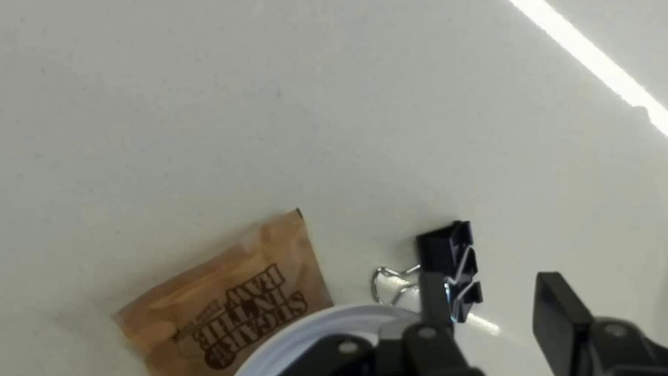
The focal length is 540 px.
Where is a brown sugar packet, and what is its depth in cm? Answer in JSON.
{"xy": [201, 321], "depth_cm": 16.1}
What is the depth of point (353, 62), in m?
0.17
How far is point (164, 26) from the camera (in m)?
0.15
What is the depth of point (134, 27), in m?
0.15
